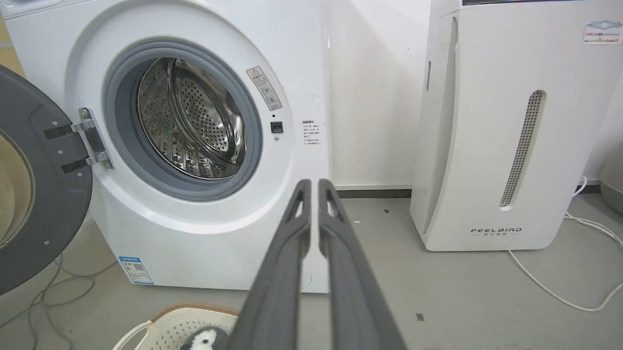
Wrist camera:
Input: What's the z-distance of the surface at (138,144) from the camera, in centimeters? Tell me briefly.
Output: The surface at (138,144) lies at roughly 54.9 centimeters from the camera.
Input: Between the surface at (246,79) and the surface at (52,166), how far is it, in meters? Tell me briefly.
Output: The estimated distance from the surface at (246,79) to the surface at (52,166) is 0.418 meters.
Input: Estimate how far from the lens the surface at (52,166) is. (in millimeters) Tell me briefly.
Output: The estimated depth of the surface at (52,166) from the camera is 441 millimeters.
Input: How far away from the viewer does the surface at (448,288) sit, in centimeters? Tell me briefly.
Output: The z-distance from the camera to the surface at (448,288) is 64.8 centimeters.
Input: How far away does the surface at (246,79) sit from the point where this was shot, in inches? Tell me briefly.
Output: The z-distance from the camera to the surface at (246,79) is 16.7 inches.
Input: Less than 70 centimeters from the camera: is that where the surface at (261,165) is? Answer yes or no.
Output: Yes
